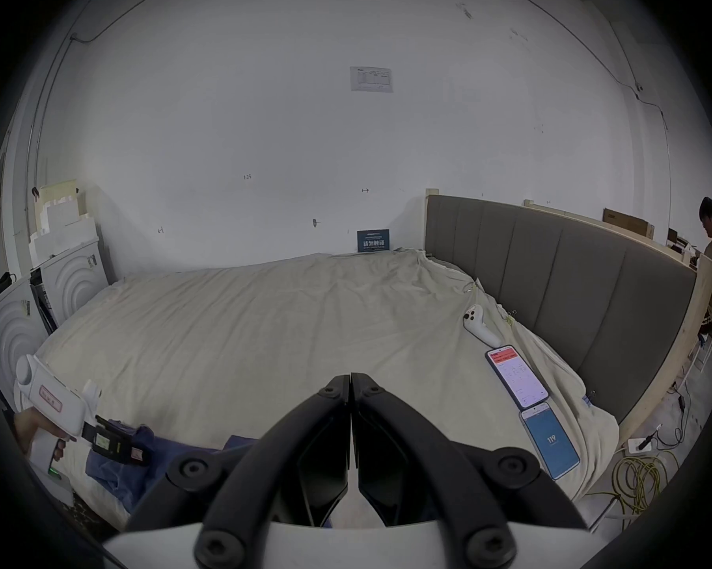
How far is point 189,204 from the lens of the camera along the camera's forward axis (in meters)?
0.969

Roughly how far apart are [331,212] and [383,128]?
0.530 metres

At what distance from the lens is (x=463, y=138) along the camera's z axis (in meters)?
1.020

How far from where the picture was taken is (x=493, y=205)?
0.570 m

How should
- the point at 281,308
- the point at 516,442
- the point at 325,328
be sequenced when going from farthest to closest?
the point at 281,308, the point at 325,328, the point at 516,442

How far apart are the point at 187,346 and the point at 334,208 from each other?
36.13 inches

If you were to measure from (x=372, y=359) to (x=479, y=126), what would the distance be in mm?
1420

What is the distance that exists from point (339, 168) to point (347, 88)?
0.453 metres

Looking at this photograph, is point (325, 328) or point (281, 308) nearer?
point (325, 328)

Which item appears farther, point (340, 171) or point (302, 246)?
point (302, 246)

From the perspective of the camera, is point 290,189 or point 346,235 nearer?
point 290,189

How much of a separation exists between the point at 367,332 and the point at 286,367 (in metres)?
0.208

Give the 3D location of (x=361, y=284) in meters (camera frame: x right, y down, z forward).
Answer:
(0.018, 0.001, 0.771)

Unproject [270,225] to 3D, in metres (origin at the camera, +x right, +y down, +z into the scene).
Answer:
(-0.452, -0.312, 1.097)

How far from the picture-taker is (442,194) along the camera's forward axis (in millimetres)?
1147

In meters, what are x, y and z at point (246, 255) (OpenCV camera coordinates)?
(-0.607, -0.157, 1.138)

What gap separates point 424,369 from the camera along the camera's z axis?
0.414m

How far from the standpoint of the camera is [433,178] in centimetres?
110.7

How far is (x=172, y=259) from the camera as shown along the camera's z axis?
3.503ft

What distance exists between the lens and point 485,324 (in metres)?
0.491

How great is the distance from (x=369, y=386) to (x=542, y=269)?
0.529 metres

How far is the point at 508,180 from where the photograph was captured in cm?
114.3

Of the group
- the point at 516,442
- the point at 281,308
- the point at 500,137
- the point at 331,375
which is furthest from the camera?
the point at 500,137
